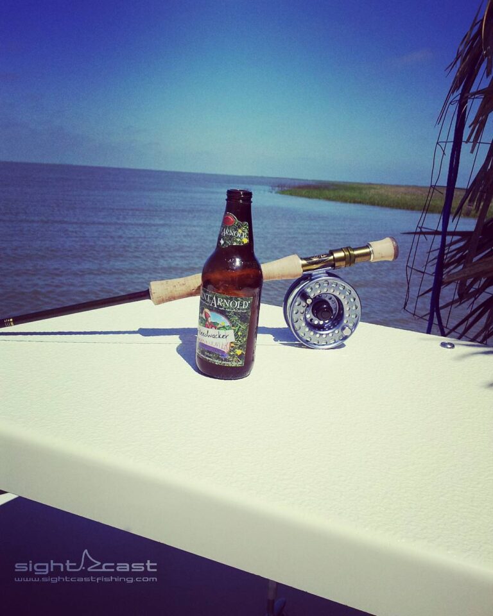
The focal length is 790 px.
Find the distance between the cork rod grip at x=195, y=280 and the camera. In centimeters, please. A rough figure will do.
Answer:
102 cm
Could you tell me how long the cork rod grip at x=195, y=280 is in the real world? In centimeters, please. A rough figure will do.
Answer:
20 cm
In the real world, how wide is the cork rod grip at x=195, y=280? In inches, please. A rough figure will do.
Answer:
1 in
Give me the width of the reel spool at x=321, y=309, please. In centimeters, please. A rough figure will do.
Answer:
10 cm
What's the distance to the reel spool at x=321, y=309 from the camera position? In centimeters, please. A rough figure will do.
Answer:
106 cm
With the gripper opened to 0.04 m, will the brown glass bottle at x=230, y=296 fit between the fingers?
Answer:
no
